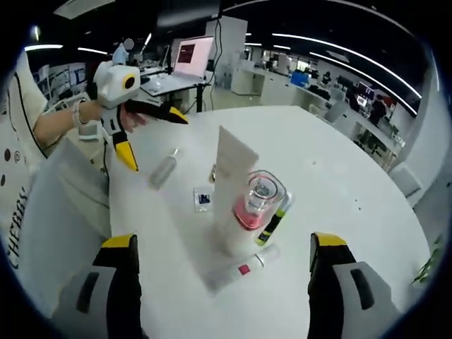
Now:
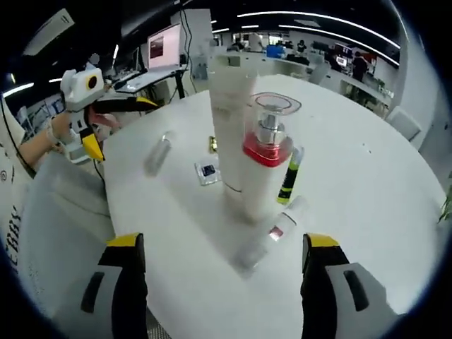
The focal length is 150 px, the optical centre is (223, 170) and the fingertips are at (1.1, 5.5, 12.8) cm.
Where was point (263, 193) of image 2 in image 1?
[239, 241]
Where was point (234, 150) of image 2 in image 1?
[226, 202]
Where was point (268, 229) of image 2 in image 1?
[239, 265]
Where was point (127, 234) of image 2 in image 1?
[122, 235]
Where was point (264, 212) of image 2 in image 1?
[240, 251]
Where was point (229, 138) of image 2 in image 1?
[225, 192]
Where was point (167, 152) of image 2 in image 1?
[171, 171]
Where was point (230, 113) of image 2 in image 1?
[230, 176]
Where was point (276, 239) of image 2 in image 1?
[243, 274]
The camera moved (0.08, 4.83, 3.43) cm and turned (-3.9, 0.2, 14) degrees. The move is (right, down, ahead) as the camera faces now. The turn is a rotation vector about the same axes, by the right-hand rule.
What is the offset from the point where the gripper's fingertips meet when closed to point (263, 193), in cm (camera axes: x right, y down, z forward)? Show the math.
Same point in image 1: (239, 241)
Lens distortion: too large to triangulate
Depth ≈ 14.8 cm
Right of the camera = (x - centre x) × depth / focal length = (263 - 223) × 14.8 / 150 = 3.9 cm
Down from the camera = (y - centre y) × depth / focal length = (193 - 170) × 14.8 / 150 = 2.3 cm
Offset = (right, down, depth) - fingertips = (3.9, 2.3, 14.8) - (1.1, 5.5, 12.8) = (2.8, -3.2, 2.0) cm
Between the fingers? no
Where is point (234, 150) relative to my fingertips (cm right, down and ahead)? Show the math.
Same point in image 1: (226, 202)
Lens distortion: small
With the camera's turn undone = (226, 202) rotated by (3.9, -0.2, -14) degrees = (232, 190)
Parallax in y = 190 - 150 = 40 px
Pixels from centre = 190 - 170 = 20 px
Depth = (focal length × move down - pixels from centre × move ahead) / parallax = (150 × 4.83 - 20 × 3.43) / 40 = (724.5 - 68.6) / 40 = 655.9 / 40 = 16.4 cm
Right of the camera = (x - centre x) × depth / focal length = (234 - 223) × 16.4 / 150 = 1.2 cm
Down from the camera = (y - centre y) × depth / focal length = (150 - 170) × 16.4 / 150 = -2.2 cm
Offset = (right, down, depth) - fingertips = (1.2, -2.2, 16.4) - (1.1, 5.5, 12.8) = (0.1, -7.7, 3.6) cm
Between the fingers? no
